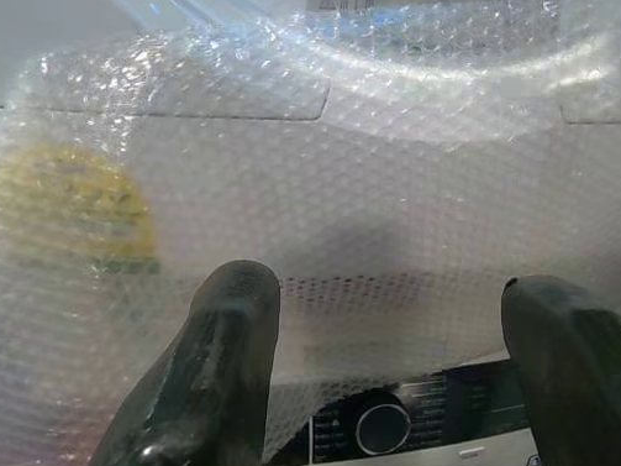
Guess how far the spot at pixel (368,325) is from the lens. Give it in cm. 34.8 cm
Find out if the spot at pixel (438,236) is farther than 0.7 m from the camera no
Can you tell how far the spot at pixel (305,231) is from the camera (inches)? 11.2 in
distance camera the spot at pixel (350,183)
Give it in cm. 27.1 cm
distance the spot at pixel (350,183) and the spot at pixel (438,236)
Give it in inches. 2.8 in
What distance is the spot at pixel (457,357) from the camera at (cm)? 39.6 cm
